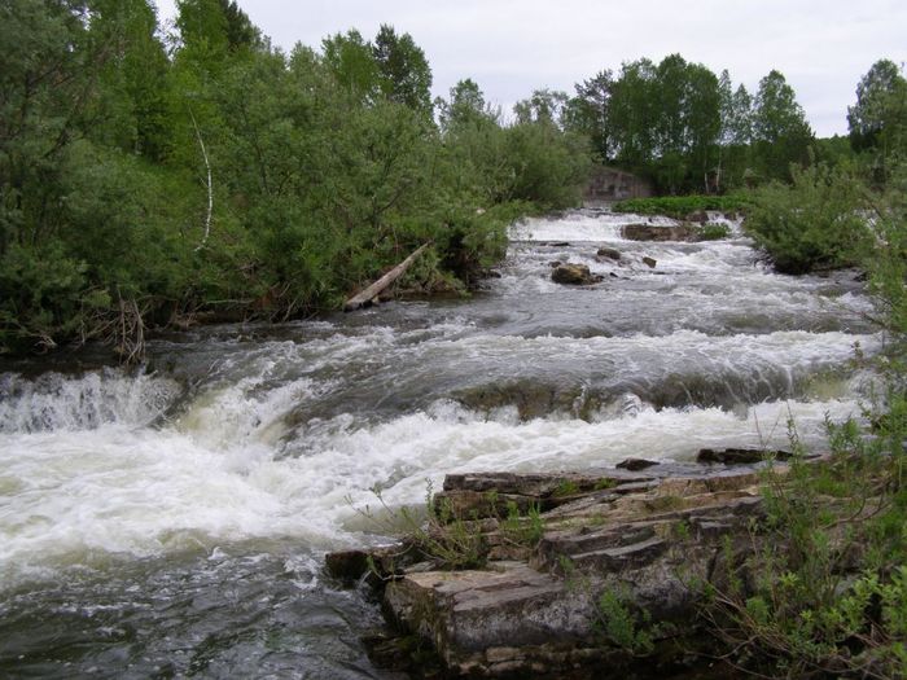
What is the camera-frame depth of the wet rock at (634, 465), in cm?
695.3
